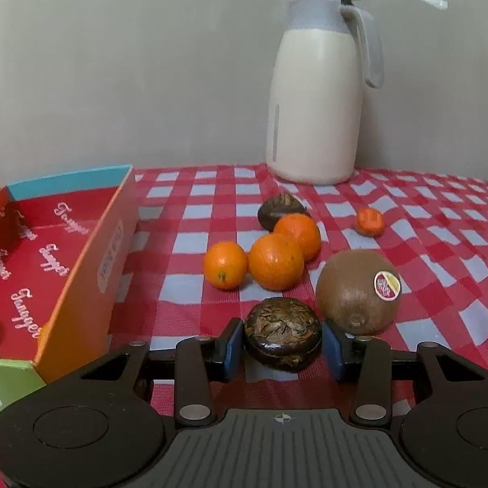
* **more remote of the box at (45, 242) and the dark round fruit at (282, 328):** The box.
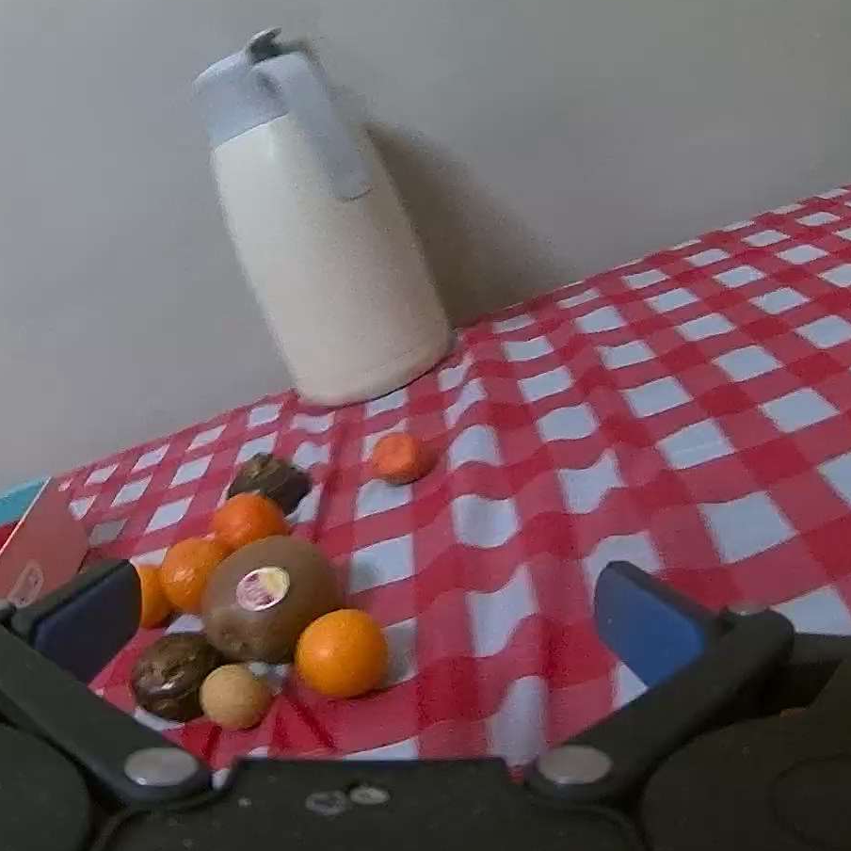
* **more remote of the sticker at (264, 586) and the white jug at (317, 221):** The white jug.
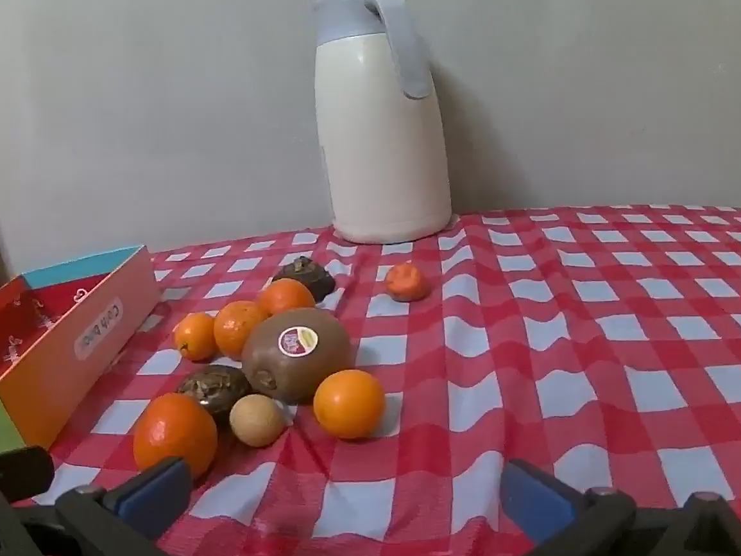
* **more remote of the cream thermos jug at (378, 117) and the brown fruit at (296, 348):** The cream thermos jug.
